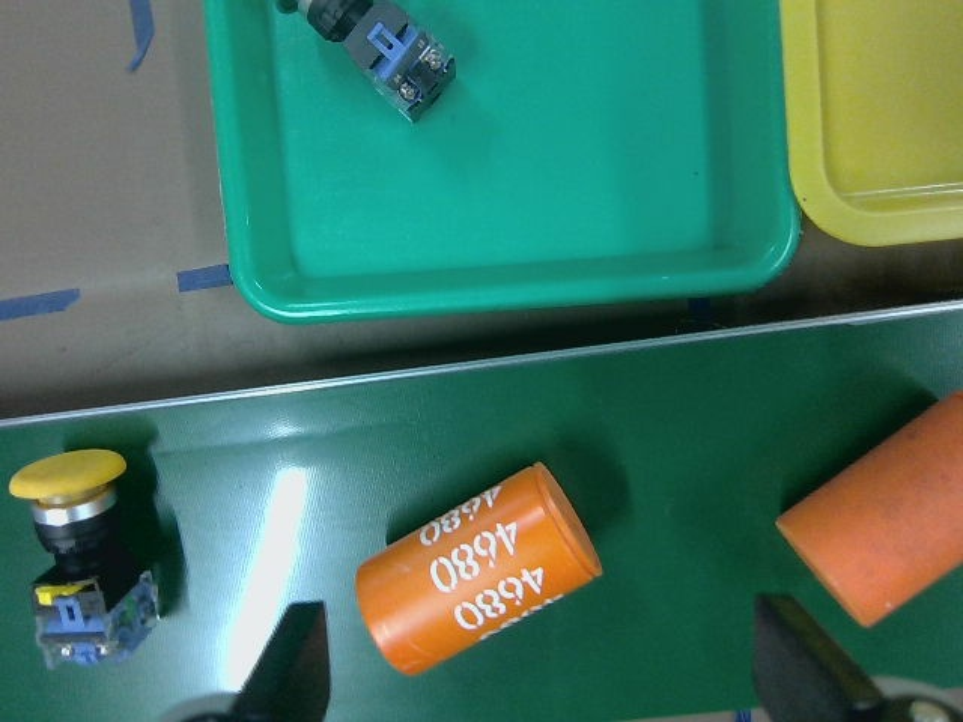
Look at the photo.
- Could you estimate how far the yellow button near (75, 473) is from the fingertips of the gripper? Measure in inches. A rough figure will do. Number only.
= 8
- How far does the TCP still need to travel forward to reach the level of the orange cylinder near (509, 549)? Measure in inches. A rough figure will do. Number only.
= 3
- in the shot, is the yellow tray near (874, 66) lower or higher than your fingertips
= higher
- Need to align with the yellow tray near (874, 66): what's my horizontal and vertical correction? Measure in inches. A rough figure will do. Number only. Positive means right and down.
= [6, -7]
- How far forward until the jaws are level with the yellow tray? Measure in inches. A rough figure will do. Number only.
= 7
